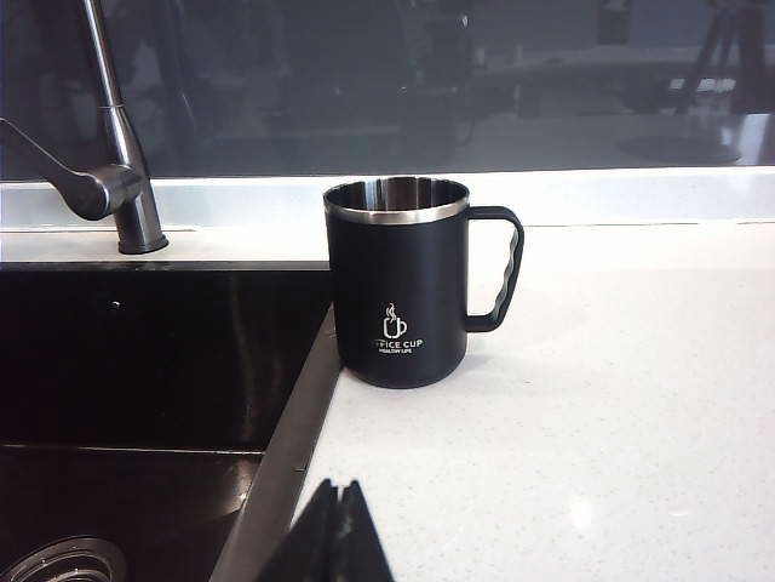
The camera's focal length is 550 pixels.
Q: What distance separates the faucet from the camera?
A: Depth: 53.7 cm.
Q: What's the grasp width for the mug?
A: About 11.1 cm.
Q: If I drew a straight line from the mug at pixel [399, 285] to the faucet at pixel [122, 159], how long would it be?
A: Estimated: 37.9 cm.
